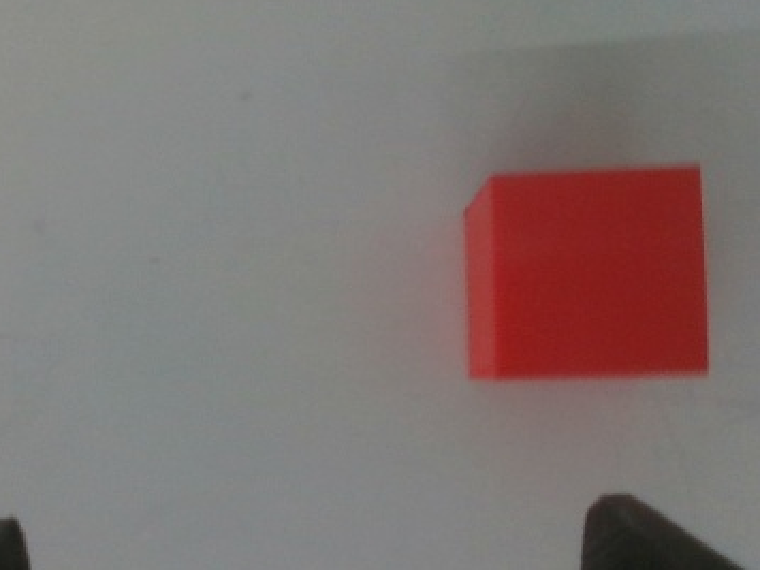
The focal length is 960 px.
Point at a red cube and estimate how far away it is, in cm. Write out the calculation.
Pixel: (588, 270)
Endpoints: (582, 172), (588, 377)
Size in the image = sqrt((588 - 582)**2 + (377 - 172)**2) = 205 px
Real size ~ 4.7 cm
Distance = focal length * real size / size in the image = 960 * 4.7 / 205 = 22.0 cm
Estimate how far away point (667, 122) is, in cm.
27.8
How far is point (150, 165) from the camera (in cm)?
28.6
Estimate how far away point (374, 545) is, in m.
0.279
